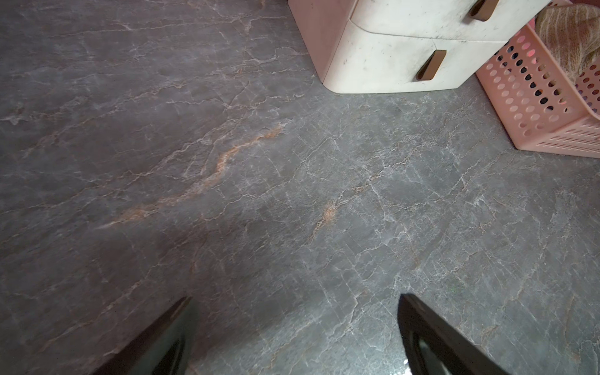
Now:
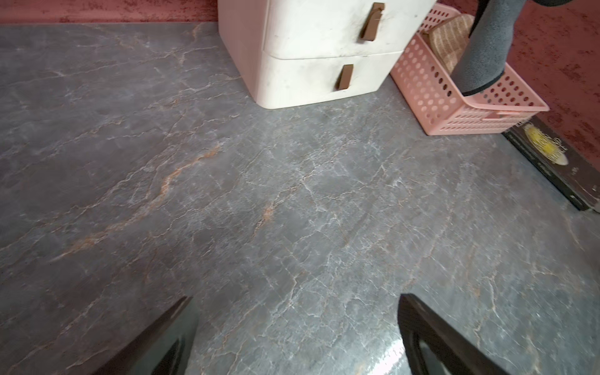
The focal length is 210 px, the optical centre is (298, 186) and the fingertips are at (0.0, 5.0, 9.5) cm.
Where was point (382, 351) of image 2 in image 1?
out of view
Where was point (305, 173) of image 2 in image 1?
[372, 173]
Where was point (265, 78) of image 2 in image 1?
[342, 54]
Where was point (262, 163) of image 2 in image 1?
[326, 153]
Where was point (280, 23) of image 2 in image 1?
out of view
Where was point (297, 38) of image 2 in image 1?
[397, 7]
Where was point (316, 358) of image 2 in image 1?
out of view
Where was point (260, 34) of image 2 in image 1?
[349, 1]
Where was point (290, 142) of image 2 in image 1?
[357, 134]
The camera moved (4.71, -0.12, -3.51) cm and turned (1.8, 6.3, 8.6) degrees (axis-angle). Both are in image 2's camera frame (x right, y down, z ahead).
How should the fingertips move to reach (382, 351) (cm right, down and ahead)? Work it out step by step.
In image 1: out of view, so can't triangulate
Depth by eye ≈ 21.1 cm
Right of the camera ≈ 8.5 cm
Down from the camera ≈ 15.6 cm
From the fingertips = (right, down, depth) - fingertips = (8.5, 15.6, 21.1) - (0.0, 5.0, 9.5) = (8.5, 10.6, 11.6) cm
Between the fingers? no
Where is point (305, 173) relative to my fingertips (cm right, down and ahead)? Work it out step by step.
In image 1: (372, 173)
Lens distortion: small
With the camera's turn undone = (372, 173) rotated by (-1.8, -6.3, -8.6) degrees = (345, 171)
Disparity in x = 345 - 305 = 40 px
Pixels from centre = 345 - 298 = 47 px
Depth = (focal length × move right - pixels from centre × move ahead) / disparity = (210 × 4.71 - 47 × (-3.51)) / 40 = (989.1 - (-164.97)) / 40 = 1154.07 / 40 = 28.9 cm
Right of the camera ≈ 1.0 cm
Down from the camera ≈ -1.6 cm
From the fingertips = (right, down, depth) - fingertips = (1.0, -1.6, 28.9) - (0.0, 5.0, 9.5) = (1.0, -6.6, 19.4) cm
Between the fingers? no
